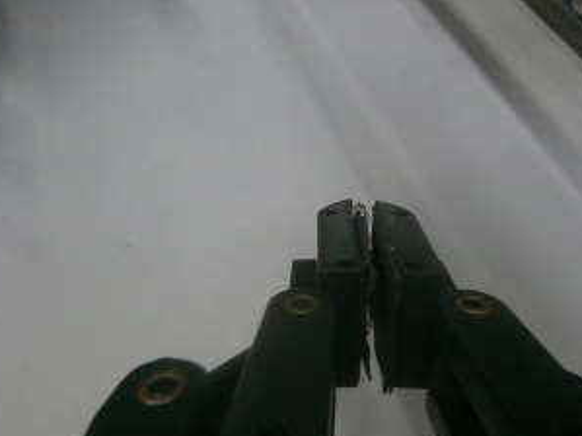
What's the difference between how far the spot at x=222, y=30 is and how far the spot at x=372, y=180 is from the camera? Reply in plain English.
Around 4.2 cm deeper.
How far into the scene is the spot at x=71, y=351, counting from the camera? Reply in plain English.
About 14.1 cm.
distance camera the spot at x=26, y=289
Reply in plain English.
Depth: 15.2 cm.
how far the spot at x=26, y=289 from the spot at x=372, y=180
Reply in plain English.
~12.8 cm
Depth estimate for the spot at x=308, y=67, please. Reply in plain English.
That's 18.3 cm.
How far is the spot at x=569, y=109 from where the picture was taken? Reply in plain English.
Looks like 15.9 cm.
